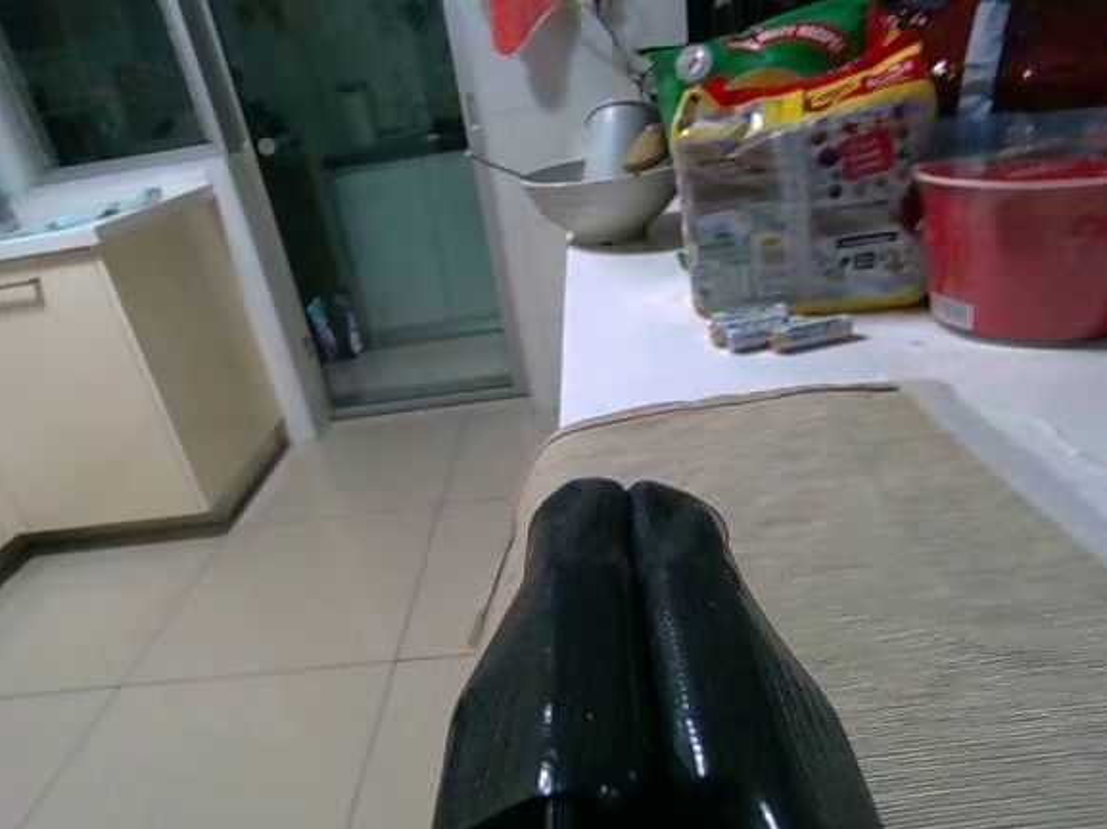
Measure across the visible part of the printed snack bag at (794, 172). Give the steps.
Physical size ≈ 13.6 cm
Edge pixels: (679, 187), (919, 156)
Size in pixels = √((919 - 679)² + (187 - 156)²) = 242 px
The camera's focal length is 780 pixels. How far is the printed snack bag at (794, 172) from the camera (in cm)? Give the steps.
Distance from the camera = focal length · physical size / size in pixels = 780 · 13.6 / 242 = 43.8 cm
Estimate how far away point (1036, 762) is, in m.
0.186
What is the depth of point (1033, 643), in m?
0.219
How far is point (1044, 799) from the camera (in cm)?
17.7
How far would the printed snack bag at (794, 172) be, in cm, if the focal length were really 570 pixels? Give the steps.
Distance from the camera = focal length · physical size / size in pixels = 570 · 13.6 / 242 = 32.0 cm
